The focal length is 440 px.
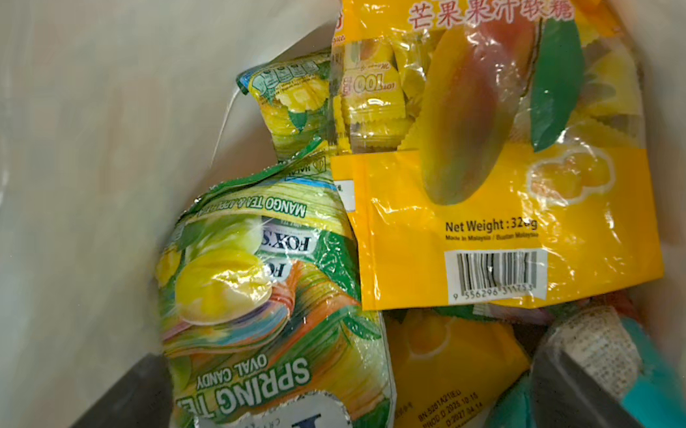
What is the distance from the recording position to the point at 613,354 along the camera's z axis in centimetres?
18.9

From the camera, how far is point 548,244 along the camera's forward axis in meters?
0.199

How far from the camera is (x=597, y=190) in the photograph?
0.186 metres

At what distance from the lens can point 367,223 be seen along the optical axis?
20.8 centimetres

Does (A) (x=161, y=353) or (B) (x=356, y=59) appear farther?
(A) (x=161, y=353)

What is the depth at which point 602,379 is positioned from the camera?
0.182m

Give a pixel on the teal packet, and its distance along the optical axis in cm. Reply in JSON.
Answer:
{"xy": [665, 405], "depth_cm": 16.0}

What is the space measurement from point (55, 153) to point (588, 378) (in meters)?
0.158

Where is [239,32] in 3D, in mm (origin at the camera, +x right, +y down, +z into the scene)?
(-53, -88, 215)

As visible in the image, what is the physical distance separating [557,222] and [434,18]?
100 mm

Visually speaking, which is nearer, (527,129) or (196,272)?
(527,129)

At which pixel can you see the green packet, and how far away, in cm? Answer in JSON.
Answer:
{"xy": [264, 314], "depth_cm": 22.1}

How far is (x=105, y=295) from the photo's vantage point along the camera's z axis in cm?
21.3

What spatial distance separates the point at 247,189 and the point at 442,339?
0.414 ft

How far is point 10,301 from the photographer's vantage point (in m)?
0.150

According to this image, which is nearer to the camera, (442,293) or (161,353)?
(442,293)

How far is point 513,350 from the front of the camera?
242 millimetres

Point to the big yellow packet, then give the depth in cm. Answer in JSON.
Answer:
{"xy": [492, 132], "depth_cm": 18.9}

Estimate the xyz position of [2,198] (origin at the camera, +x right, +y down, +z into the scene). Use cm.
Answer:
(-9.9, -0.5, 13.1)

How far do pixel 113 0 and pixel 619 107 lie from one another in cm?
20.1
